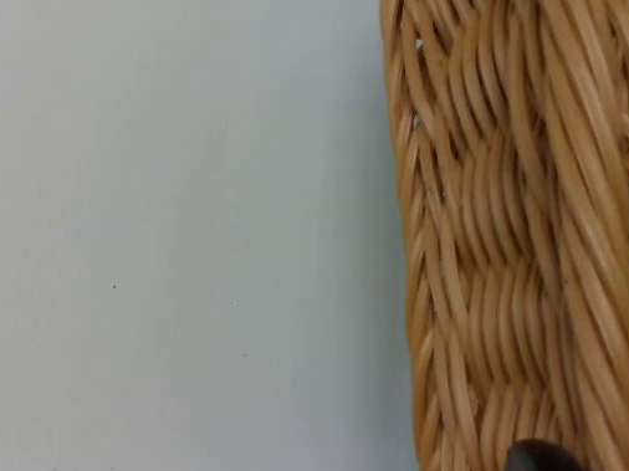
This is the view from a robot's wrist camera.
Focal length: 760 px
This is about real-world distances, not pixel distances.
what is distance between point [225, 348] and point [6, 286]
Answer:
The straight-line distance between point [225, 348] and point [6, 286] is 3.1 in.
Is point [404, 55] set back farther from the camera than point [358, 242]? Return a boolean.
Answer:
false
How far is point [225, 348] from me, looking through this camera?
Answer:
In camera coordinates, point [225, 348] has a depth of 10.9 in.
